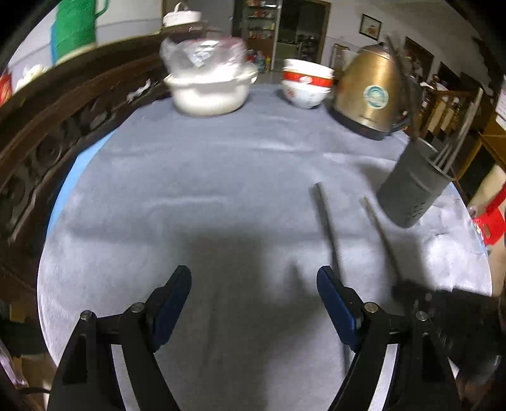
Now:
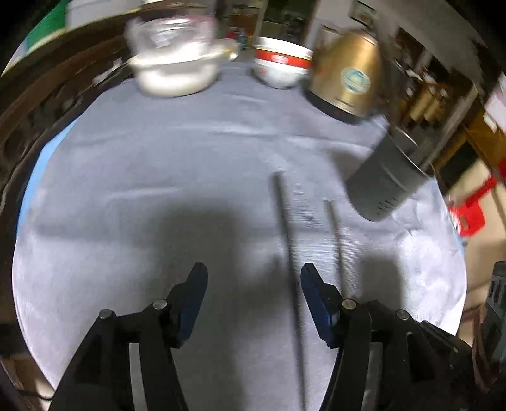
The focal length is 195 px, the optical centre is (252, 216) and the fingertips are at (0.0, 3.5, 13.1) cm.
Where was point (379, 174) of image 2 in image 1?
[406, 181]
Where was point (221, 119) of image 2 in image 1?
[258, 137]
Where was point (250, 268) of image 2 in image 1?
[289, 272]
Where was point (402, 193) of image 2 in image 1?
[428, 197]
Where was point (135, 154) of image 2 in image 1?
[176, 166]
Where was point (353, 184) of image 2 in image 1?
[383, 194]
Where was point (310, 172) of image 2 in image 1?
[344, 184]
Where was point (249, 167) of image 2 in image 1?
[289, 180]
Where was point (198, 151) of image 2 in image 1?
[239, 165]
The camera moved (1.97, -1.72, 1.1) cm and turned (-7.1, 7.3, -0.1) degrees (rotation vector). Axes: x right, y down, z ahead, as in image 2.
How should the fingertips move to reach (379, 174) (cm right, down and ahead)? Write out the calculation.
In image 1: (406, 181)
Lens distortion: too large to triangulate
Depth by eye ≈ 17.0 cm
Right of the camera ≈ 13.4 cm
Down from the camera ≈ -4.5 cm
From the fingertips = (right, down, depth) - fingertips = (13.4, -4.5, 17.0) - (0.0, 3.5, 13.1) = (13.4, -8.0, 3.9) cm
Between the fingers? no
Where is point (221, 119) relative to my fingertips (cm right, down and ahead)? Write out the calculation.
In image 1: (258, 137)
Lens distortion: too large to triangulate
Depth by eye ≈ 26.4 cm
Right of the camera ≈ -4.6 cm
Down from the camera ≈ -14.6 cm
From the fingertips = (right, down, depth) - fingertips = (-4.6, -14.6, 26.4) - (0.0, 3.5, 13.1) = (-4.6, -18.1, 13.3) cm
Between the fingers? no
